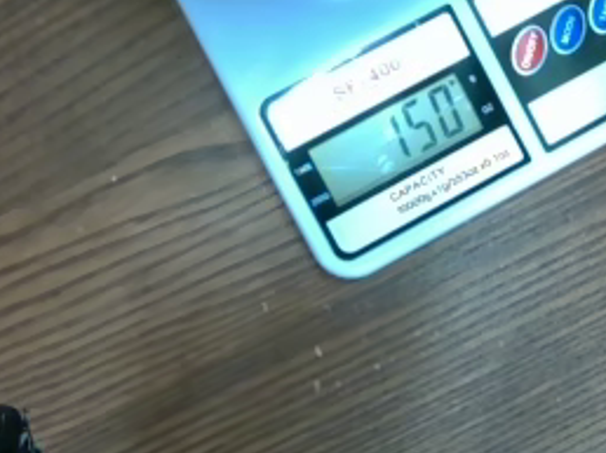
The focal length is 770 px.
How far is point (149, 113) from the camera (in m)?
0.251
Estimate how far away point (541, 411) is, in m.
0.250
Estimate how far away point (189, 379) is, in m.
0.245
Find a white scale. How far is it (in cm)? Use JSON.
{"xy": [440, 76], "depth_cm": 23.7}
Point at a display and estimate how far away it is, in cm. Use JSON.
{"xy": [423, 123], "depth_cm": 23.8}
